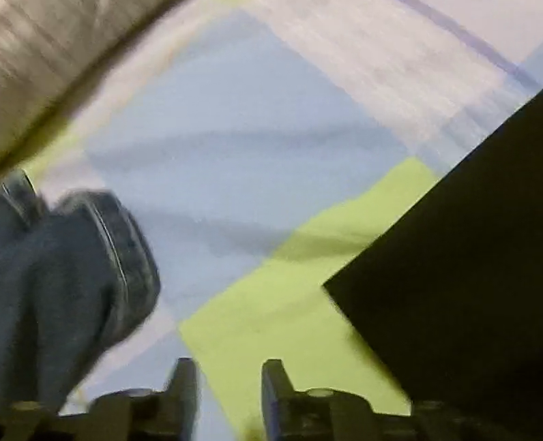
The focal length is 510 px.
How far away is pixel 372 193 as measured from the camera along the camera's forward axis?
234 mm

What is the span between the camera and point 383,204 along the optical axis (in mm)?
229

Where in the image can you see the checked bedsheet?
[242, 153]

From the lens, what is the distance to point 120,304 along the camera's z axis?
0.806 feet

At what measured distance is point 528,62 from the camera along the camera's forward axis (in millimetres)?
225

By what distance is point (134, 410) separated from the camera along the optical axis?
0.315 ft

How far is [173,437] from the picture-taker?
0.091 m

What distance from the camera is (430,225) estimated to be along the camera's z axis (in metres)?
0.205

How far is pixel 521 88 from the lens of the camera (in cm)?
22.1

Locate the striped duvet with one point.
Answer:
[3,17]
